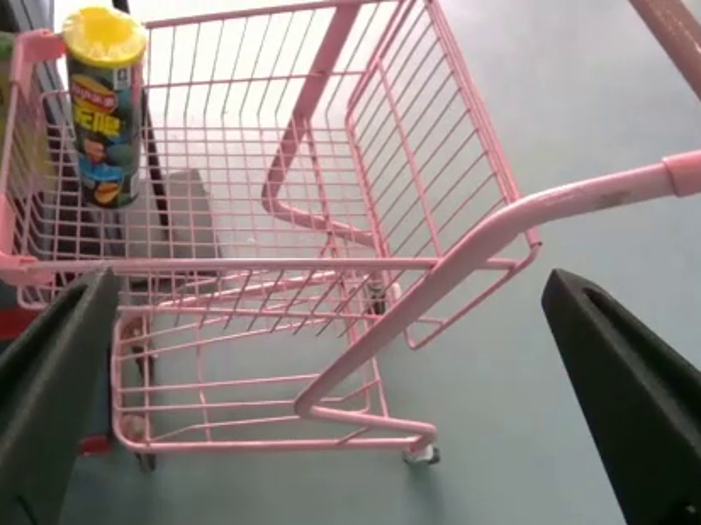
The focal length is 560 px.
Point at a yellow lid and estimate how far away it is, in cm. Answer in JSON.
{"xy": [104, 33], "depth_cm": 47.9}
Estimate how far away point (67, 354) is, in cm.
9.2
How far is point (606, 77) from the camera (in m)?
1.925
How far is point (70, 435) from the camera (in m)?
0.096
